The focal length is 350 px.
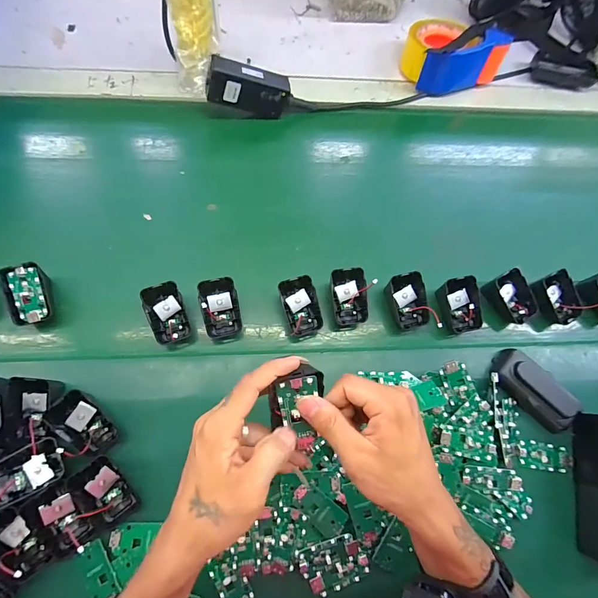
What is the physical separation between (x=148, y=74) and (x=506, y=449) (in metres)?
0.725

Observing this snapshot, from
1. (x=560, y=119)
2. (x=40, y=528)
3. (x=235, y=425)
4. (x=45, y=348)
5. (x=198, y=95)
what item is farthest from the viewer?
(x=560, y=119)

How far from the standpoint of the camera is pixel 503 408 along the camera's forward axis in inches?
16.36

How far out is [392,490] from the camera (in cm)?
23.5

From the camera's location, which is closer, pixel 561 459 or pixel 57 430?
pixel 57 430

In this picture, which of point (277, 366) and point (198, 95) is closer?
point (277, 366)

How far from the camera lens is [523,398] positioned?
1.394ft

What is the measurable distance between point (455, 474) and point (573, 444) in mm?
167

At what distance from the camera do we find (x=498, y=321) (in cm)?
48.0

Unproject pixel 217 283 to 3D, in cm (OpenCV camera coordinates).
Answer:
(-9.8, -1.6, 41.2)

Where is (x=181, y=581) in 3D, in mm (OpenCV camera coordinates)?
(-75, 179, 207)

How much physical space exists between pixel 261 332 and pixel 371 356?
0.458 ft

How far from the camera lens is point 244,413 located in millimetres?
239

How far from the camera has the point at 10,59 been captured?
0.546 metres

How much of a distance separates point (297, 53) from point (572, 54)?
1.675ft

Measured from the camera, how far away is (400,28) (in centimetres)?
65.9

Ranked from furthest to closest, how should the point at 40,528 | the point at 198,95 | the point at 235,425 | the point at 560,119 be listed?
the point at 560,119, the point at 198,95, the point at 40,528, the point at 235,425

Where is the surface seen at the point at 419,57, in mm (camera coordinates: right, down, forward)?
(188, -378, 576)

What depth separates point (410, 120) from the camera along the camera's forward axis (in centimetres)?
69.9

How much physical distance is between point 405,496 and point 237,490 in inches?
4.57

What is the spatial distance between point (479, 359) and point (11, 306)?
0.573 metres

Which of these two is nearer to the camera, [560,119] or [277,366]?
[277,366]

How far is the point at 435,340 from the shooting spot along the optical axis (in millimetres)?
464
